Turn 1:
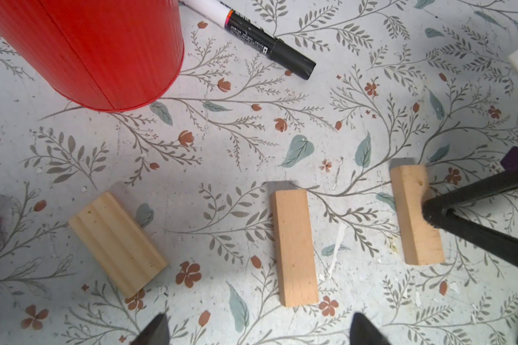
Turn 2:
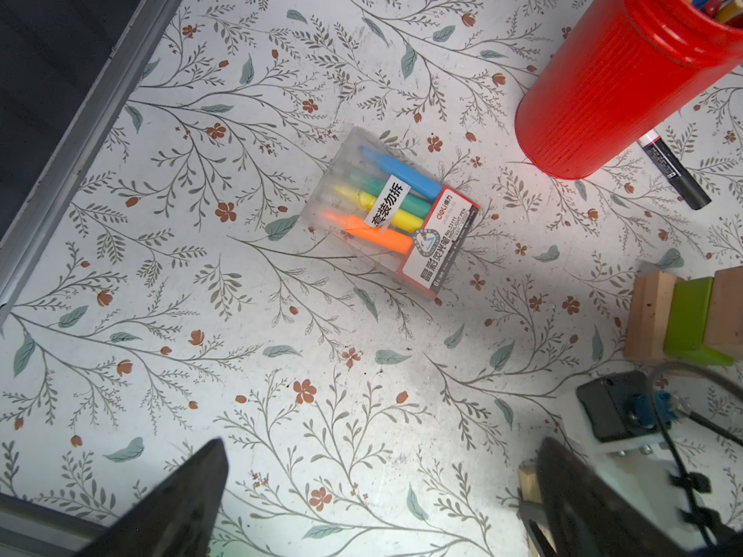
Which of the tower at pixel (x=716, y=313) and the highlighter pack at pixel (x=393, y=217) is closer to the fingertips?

The highlighter pack.

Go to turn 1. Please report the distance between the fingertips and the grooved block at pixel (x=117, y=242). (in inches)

4.5in.

